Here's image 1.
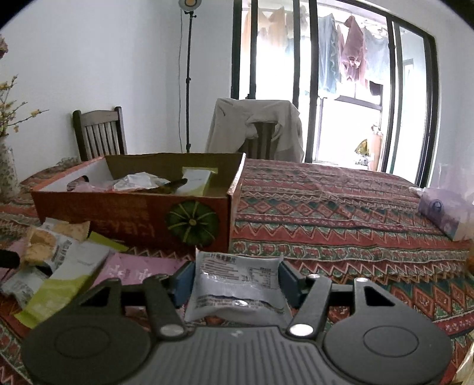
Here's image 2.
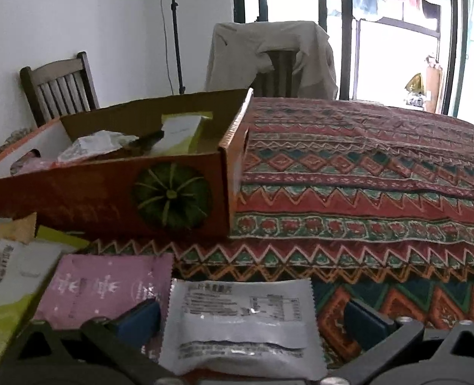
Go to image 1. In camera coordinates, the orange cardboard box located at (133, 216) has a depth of 22.7 cm.
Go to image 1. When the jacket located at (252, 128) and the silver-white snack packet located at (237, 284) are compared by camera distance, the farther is the jacket.
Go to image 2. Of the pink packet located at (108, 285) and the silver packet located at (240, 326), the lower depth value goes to the silver packet.
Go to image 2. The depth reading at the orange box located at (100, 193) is 19.5 cm.
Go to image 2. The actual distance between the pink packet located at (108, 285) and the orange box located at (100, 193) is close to 7.6 cm.
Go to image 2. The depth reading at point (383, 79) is 304.2 cm.
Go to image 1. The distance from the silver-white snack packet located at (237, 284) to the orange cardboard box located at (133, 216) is 16.2 cm.
